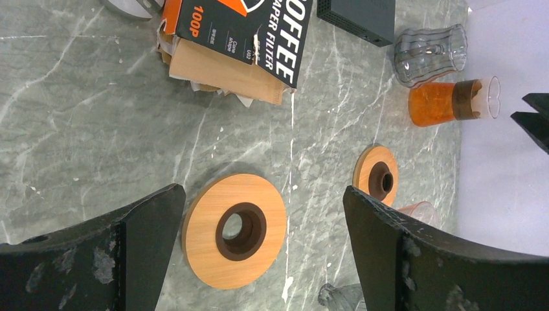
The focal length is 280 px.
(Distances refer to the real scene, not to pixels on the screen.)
Straight-line distance, point [83, 224] to point [245, 225]: 9.3 inches.
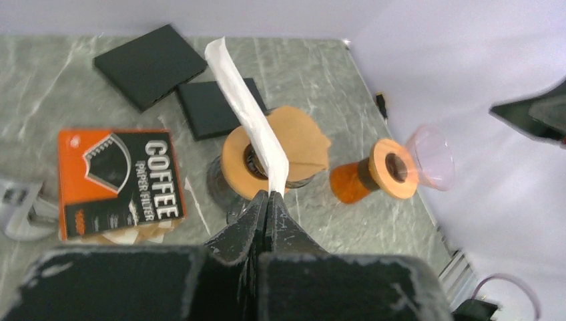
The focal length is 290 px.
Straight-line distance, point [231, 186] to point [69, 118]: 10.0 inches.
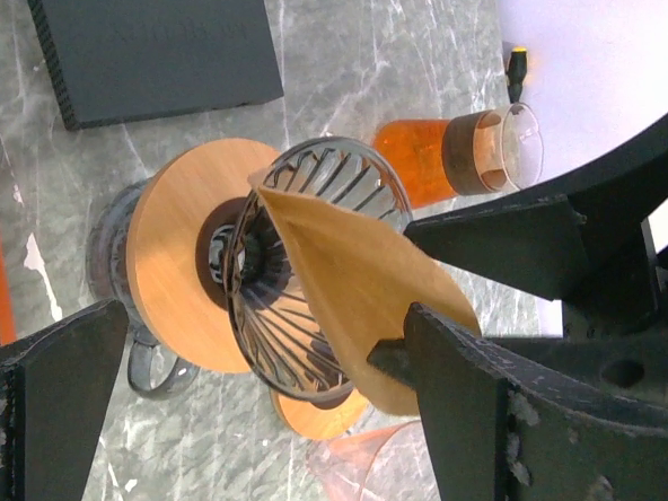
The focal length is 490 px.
Straight-line distance, point [131, 175] to point [530, 439]: 11.7 inches.
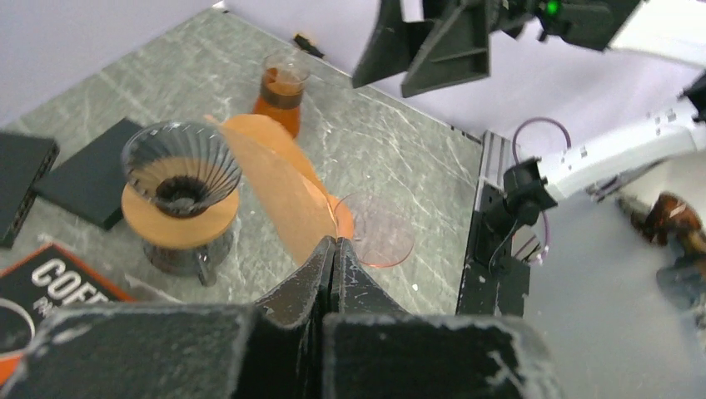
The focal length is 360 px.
Straight-line distance, point [37, 61] to point [606, 97]: 39.3 inches.
